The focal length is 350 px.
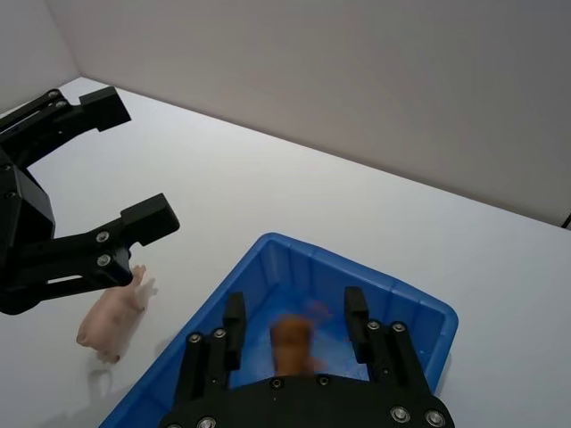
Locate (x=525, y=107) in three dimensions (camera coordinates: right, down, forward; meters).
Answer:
(0.249, -0.111, 0.362)

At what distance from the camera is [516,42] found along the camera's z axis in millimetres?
336

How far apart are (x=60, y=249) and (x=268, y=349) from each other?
22.3 centimetres

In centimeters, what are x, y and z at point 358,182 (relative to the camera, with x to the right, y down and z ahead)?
(9.5, -4.2, 47.2)

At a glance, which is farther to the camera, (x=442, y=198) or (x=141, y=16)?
(x=141, y=16)

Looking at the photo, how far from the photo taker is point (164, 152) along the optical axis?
54.3cm

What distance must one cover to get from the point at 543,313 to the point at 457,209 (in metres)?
0.142

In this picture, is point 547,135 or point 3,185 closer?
point 3,185

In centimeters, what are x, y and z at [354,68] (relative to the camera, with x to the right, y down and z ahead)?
(8.5, -18.5, 44.3)

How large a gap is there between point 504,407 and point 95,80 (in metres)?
0.894

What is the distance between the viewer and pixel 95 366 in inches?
13.29

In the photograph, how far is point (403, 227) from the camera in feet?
1.357

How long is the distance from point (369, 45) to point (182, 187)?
0.304 m

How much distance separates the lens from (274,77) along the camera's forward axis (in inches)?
20.44

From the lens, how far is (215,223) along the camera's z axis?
1.454ft

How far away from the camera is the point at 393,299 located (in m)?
0.281

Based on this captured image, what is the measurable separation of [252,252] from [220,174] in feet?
0.713

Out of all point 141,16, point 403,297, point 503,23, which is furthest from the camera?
point 141,16

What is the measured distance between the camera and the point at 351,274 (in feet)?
0.963

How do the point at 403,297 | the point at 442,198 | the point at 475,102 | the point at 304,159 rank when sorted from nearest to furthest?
the point at 403,297 < the point at 475,102 < the point at 442,198 < the point at 304,159

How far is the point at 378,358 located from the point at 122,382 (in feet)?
0.951

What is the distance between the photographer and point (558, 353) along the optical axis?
0.306m

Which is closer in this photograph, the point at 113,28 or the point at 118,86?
the point at 113,28
